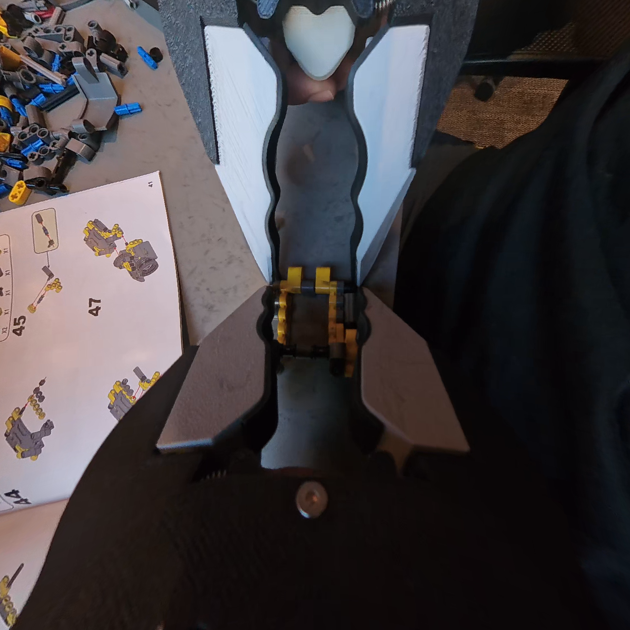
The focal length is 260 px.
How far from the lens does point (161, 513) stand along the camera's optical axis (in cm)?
4.8

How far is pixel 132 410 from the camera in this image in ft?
0.232

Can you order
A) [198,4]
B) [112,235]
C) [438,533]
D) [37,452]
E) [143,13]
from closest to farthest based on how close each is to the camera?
[438,533], [198,4], [37,452], [112,235], [143,13]

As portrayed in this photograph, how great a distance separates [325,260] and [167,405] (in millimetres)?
114

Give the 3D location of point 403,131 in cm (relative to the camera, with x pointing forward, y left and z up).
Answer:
(10.0, -3.3, 6.9)

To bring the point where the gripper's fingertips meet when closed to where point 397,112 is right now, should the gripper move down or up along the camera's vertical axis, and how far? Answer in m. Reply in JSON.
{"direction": "up", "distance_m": 0.059}

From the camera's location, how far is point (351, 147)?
17.0cm

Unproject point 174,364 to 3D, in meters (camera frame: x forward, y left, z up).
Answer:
(0.085, 0.045, -0.016)

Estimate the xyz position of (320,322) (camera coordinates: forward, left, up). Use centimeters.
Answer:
(15.2, -0.3, -0.4)

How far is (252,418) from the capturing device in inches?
2.71

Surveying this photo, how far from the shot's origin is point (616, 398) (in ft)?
0.300

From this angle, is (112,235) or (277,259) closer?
(277,259)

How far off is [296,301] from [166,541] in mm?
120

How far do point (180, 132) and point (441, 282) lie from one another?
195 millimetres

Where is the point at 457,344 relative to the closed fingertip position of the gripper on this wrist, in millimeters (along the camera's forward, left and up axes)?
(-13, -76, -30)

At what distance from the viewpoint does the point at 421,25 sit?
0.084 meters

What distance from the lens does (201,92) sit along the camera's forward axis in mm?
96

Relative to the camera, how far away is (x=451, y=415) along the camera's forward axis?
2.74 inches

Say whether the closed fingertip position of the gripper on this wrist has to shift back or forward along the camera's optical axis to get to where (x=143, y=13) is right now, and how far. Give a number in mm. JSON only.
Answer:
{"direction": "forward", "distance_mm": 42}

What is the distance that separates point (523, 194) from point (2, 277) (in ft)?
0.998

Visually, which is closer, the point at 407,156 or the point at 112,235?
the point at 407,156

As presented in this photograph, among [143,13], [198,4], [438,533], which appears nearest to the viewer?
[438,533]

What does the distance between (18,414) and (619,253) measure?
0.280 metres

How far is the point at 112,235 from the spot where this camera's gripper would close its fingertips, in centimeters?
13.3

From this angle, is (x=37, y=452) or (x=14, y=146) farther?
(x=14, y=146)

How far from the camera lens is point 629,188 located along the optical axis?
99mm

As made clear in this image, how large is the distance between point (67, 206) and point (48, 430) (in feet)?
0.448
